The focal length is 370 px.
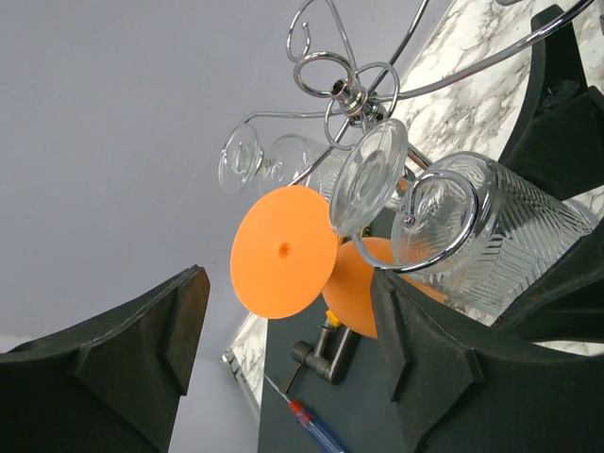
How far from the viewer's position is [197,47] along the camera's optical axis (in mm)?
515

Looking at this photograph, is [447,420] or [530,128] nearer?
[447,420]

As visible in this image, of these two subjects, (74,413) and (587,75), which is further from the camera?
(587,75)

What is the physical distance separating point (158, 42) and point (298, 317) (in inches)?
17.48

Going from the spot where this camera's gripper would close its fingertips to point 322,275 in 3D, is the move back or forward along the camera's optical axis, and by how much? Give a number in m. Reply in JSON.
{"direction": "forward", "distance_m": 0.033}

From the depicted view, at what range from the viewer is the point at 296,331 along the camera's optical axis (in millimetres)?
584

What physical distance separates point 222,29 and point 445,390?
0.564 m

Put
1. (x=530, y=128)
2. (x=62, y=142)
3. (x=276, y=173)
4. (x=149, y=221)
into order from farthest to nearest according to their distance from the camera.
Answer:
(x=149, y=221), (x=62, y=142), (x=276, y=173), (x=530, y=128)

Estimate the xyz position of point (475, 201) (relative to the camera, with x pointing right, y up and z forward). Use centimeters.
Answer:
(7.0, 1.2, 15.2)

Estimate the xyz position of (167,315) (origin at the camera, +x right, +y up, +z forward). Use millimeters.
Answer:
(-40, -25, 108)

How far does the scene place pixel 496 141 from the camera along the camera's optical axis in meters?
0.503

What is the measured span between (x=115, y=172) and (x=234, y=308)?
1.164 feet

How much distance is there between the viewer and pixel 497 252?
153 millimetres

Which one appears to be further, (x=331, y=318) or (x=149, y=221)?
(x=149, y=221)

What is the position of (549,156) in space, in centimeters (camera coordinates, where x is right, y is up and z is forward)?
(12.7, 3.9, 18.9)

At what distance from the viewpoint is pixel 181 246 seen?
0.644 meters

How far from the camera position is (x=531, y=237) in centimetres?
15.7

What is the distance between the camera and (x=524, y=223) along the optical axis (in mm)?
156

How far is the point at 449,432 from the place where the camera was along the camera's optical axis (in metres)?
0.074

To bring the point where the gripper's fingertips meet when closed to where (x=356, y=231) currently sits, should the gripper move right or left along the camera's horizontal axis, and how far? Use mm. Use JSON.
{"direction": "right", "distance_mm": 29}

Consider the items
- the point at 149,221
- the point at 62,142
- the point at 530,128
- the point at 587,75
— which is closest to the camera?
the point at 530,128

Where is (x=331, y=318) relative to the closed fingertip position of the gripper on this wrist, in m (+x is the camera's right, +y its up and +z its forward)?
(0.044, -0.105, 0.375)

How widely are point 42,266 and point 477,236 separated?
24.09 inches

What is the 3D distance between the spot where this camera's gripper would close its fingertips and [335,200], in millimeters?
47

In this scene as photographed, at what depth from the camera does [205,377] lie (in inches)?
28.74

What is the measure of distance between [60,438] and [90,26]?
1.734ft

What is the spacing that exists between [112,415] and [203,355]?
2.473 ft
